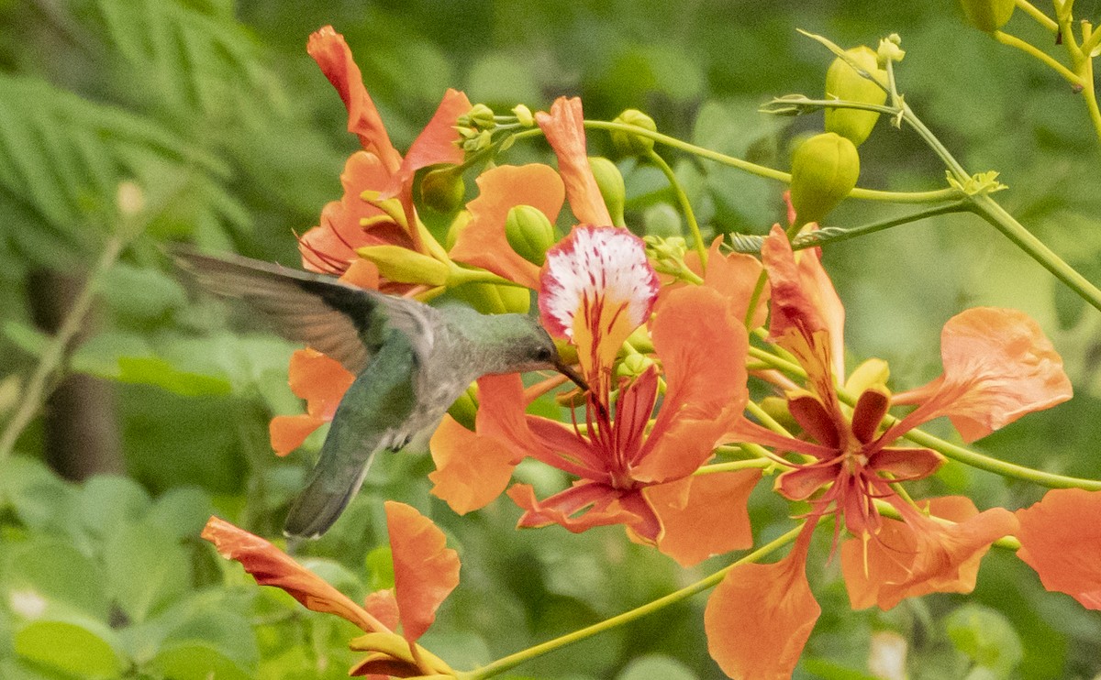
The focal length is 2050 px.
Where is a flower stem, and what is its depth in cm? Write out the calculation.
Pixel: (624, 616)
Opposite edges: (462, 679), (799, 531)
Size in pixels = √((799 - 462)² + (679 - 531)²) = 368 px
Physical size ≈ 5.4 cm
Distance from the camera = focal length · physical size / size in pixels = 2050 · 5.4 / 368 = 30.1 cm
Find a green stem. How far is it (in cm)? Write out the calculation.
Pixel: (776, 173)
Opposite edges: (584, 124), (958, 196)
Size in pixels = √((958 - 584)² + (196 - 124)²) = 381 px
Physical size ≈ 5.7 cm
Distance from the camera = focal length · physical size / size in pixels = 2050 · 5.7 / 381 = 30.7 cm
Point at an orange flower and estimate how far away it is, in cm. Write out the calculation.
Pixel: (870, 466)
Opposite edges: (761, 674), (965, 312)
Size in pixels = √((965 - 761)² + (674 - 312)²) = 416 px
Physical size ≈ 6.1 cm
Distance from the camera = focal length · physical size / size in pixels = 2050 · 6.1 / 416 = 30.1 cm
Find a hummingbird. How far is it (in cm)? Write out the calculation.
Pixel: (381, 363)
Opposite edges: (172, 254), (583, 387)
Size in pixels = √((583 - 172)² + (387 - 254)²) = 432 px
Physical size ≈ 6.9 cm
Distance from the camera = focal length · physical size / size in pixels = 2050 · 6.9 / 432 = 32.7 cm
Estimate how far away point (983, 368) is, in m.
0.30
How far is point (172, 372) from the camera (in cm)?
43.4
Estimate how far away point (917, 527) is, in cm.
29.5
